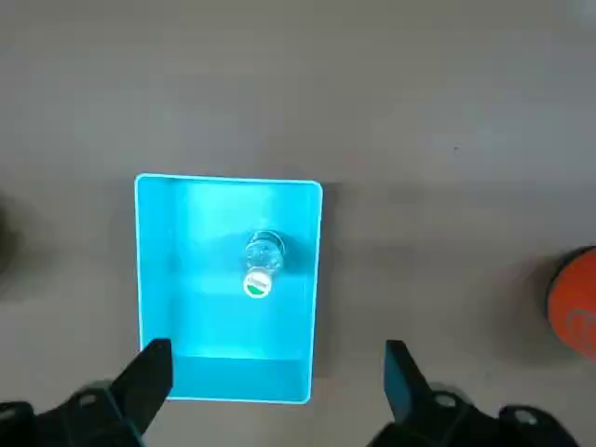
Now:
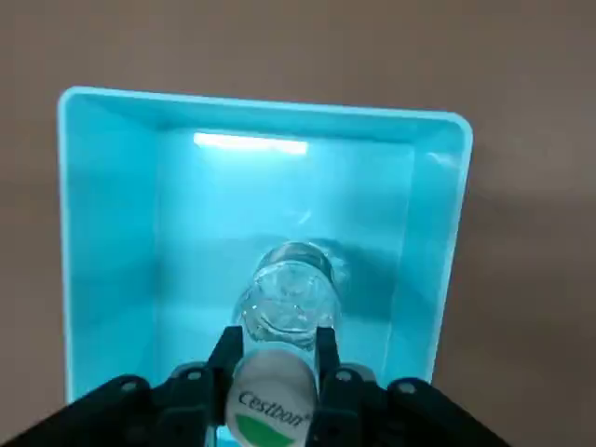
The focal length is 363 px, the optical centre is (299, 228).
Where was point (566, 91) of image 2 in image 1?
[381, 152]
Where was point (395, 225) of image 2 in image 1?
[304, 223]
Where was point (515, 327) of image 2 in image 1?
[371, 272]
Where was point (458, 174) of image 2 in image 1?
[318, 202]
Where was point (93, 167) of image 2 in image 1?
[148, 205]
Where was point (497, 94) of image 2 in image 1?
[349, 154]
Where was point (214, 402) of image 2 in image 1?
on the gripper
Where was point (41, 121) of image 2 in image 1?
[97, 176]
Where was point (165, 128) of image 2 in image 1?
[174, 177]
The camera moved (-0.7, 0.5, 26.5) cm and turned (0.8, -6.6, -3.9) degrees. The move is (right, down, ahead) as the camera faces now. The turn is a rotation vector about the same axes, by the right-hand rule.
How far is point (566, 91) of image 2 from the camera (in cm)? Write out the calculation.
Match in image 1: (381, 152)
Lens distortion: small
Without the rotation = (381, 152) rotated by (-0.8, 6.6, 3.9) degrees = (431, 162)
Parallax in x = 431 - 566 = -135 px
Pixels from centre = 431 - 299 = 132 px
Depth = (focal length · move right - pixels from centre · move ahead) / parallax = (363 · (-0.7) - 132 · 26.5) / (-135) = (-254.1 - 3498) / (-135) = -3752.1 / (-135) = 27.8 cm
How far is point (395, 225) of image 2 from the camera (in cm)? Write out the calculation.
Match in image 1: (304, 223)
Lens distortion: small
Without the rotation = (304, 223) rotated by (-0.8, 6.6, 3.9) degrees = (346, 230)
Parallax in x = 346 - 395 = -49 px
Pixels from centre = 346 - 299 = 47 px
Depth = (focal length · move right - pixels from centre · move ahead) / parallax = (363 · (-0.7) - 47 · 26.5) / (-49) = (-254.1 - 1245.5) / (-49) = -1499.6 / (-49) = 30.6 cm
